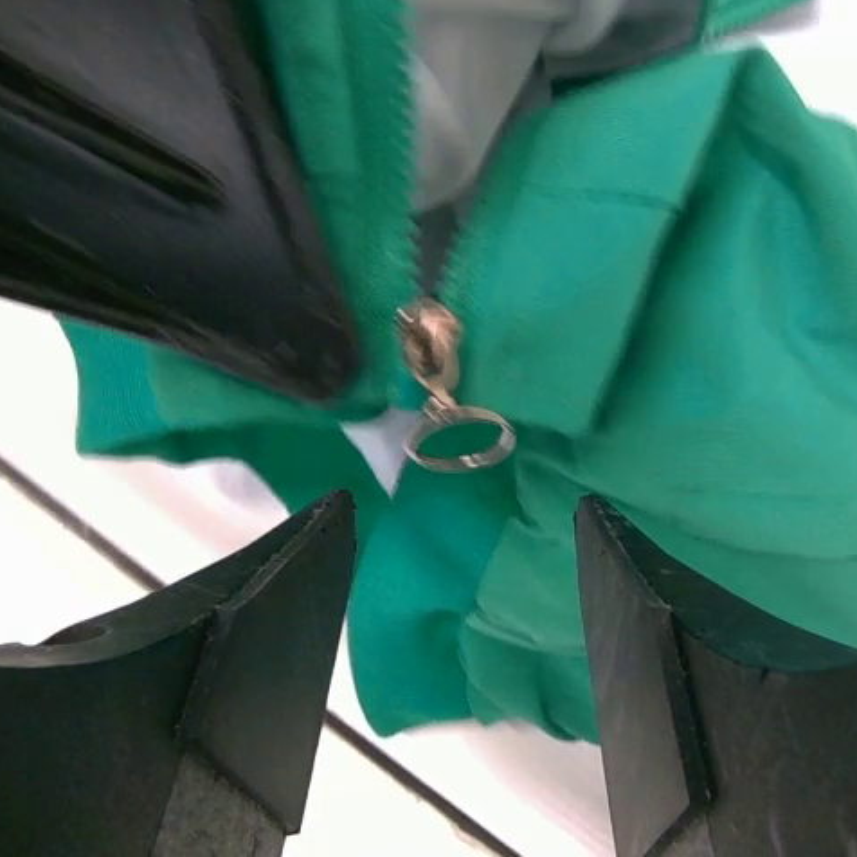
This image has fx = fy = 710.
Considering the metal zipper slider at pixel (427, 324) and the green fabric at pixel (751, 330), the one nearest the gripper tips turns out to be the metal zipper slider.
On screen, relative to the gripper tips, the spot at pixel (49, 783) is lower.
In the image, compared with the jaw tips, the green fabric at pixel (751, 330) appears higher.
